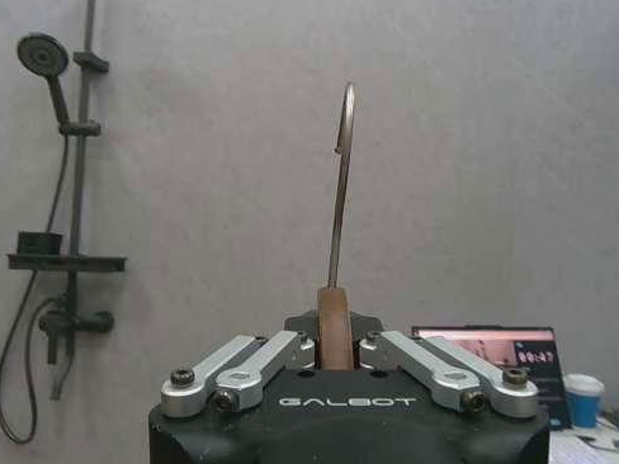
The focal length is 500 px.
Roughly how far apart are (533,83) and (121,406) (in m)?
1.459

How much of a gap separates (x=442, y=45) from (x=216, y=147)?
27.65 inches

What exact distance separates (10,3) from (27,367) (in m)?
1.046

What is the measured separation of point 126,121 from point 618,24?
4.674 feet

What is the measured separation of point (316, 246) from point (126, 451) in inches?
30.23

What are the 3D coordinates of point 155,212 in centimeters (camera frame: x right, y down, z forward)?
(-43.2, -5.6, 139.2)

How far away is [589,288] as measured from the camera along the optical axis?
136.5 cm

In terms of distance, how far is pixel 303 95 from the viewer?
54.78 inches

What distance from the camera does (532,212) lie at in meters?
1.372

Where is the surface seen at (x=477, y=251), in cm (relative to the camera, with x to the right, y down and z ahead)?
(46.3, 5.3, 137.2)

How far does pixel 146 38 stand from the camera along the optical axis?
4.615 ft

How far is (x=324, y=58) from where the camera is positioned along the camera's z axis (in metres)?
1.393

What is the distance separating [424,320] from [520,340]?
26.5 centimetres

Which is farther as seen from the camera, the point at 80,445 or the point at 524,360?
the point at 80,445

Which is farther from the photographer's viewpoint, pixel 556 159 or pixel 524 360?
pixel 556 159

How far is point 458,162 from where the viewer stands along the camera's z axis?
137.8cm

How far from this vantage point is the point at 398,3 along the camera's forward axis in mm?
1394

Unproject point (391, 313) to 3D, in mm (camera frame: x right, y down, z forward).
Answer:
(224, 222, 1369)

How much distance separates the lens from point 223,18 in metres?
1.403

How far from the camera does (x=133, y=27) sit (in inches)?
55.46
